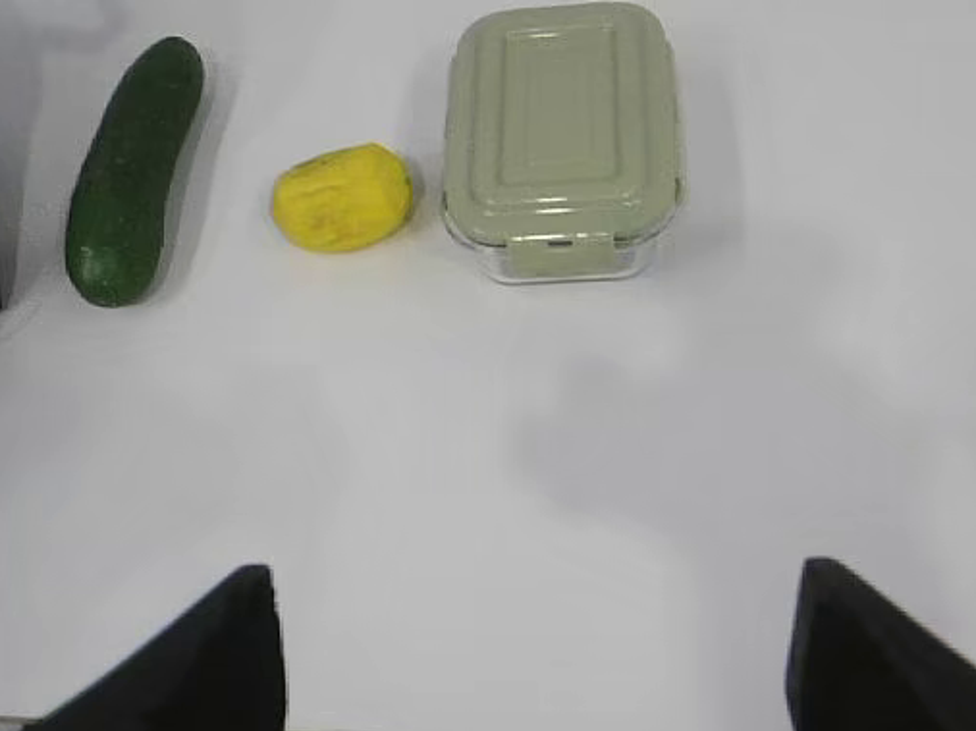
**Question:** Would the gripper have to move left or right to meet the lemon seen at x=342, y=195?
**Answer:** Left

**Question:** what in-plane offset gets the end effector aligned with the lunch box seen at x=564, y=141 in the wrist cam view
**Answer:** 0.021 m right / 0.014 m up

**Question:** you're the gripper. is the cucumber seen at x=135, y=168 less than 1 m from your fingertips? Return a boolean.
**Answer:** True

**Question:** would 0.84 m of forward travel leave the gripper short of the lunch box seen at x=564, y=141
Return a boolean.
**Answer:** False

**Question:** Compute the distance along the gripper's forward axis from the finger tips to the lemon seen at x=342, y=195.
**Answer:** 0.357 m

